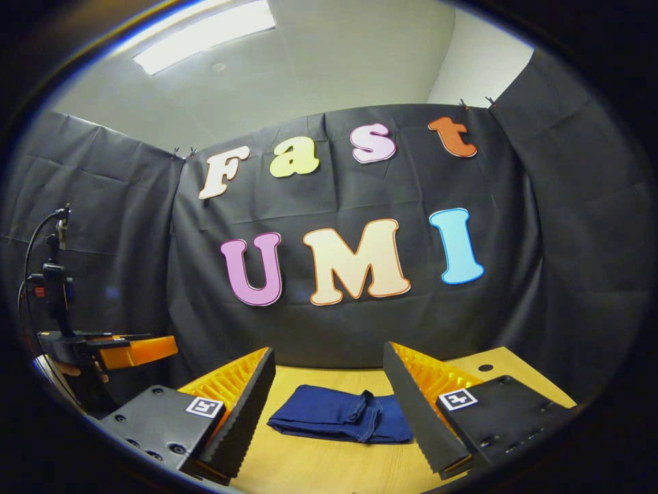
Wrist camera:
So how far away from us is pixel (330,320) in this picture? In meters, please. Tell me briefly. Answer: The range from the camera to pixel (330,320) is 0.781 meters.
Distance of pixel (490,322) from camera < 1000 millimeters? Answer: Yep.
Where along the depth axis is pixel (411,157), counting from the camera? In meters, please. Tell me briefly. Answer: Looking through the camera, pixel (411,157) is about 0.845 meters away.
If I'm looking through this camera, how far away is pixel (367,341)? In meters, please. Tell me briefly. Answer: Pixel (367,341) lies at roughly 0.745 meters from the camera.
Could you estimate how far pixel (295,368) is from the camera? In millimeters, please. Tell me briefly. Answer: In camera coordinates, pixel (295,368) has a depth of 820 millimeters.
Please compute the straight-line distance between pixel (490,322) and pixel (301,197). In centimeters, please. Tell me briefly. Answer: Pixel (301,197) lies at a distance from pixel (490,322) of about 97.0 centimeters.
